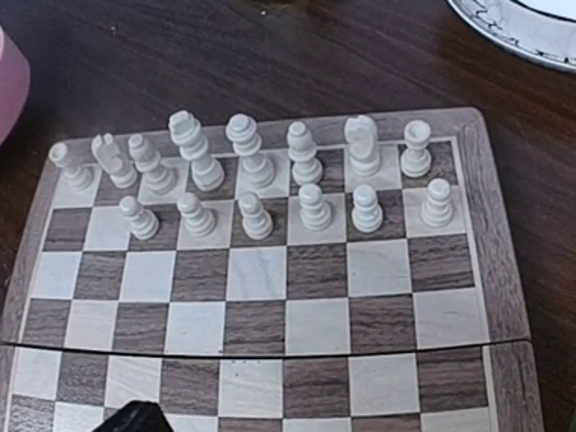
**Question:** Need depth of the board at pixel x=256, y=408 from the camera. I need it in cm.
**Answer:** About 22.7 centimeters.

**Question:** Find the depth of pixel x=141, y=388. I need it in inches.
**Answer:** About 9.5 inches.

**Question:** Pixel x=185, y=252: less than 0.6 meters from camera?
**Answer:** Yes.

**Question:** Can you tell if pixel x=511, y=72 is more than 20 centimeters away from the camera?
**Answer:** Yes.

